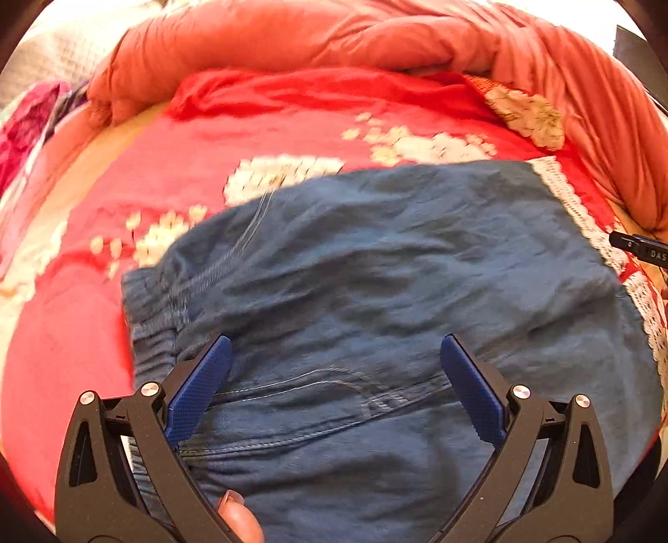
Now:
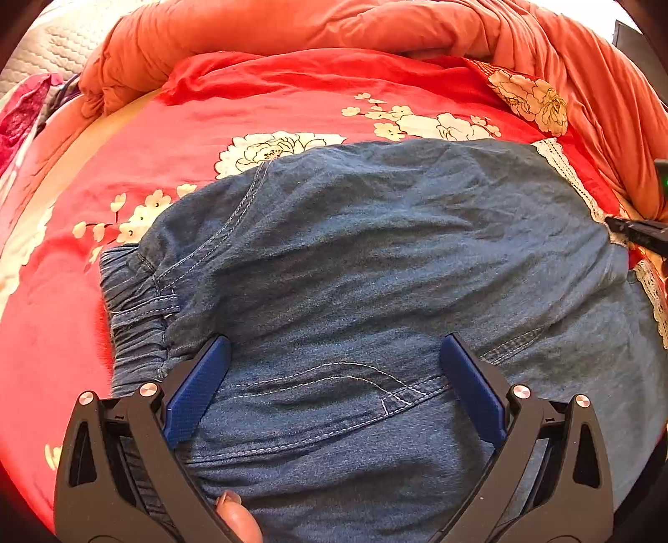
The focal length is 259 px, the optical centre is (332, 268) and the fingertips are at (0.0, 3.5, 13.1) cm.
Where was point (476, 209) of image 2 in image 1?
[461, 231]
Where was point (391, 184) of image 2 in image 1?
[380, 213]
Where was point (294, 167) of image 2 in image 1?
[295, 198]
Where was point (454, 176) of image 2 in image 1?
[442, 199]
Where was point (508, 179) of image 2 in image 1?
[496, 200]
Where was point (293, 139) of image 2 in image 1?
[295, 165]
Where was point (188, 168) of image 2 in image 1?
[198, 190]
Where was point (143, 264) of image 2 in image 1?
[159, 285]
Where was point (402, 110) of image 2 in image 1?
[399, 132]
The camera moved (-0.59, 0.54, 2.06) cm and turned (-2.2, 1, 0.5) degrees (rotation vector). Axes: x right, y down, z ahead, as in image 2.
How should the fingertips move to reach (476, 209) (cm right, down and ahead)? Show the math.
In image 1: (461, 231)
Lens distortion: too large to triangulate
Estimated depth ≈ 14.9 cm
Right of the camera ≈ 9.5 cm
Down from the camera ≈ -3.9 cm
From the fingertips = (right, down, depth) - fingertips = (9.5, -3.9, 14.9) - (0.0, 3.5, 13.1) = (9.5, -7.4, 1.8) cm
Is that point where the fingertips would close? no
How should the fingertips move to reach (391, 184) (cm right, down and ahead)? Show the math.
In image 1: (380, 213)
Lens distortion: too large to triangulate
Estimated depth ≈ 14.9 cm
Right of the camera ≈ 3.6 cm
Down from the camera ≈ -5.1 cm
From the fingertips = (right, down, depth) - fingertips = (3.6, -5.1, 14.9) - (0.0, 3.5, 13.1) = (3.6, -8.6, 1.8) cm
Is that point where the fingertips would close? no
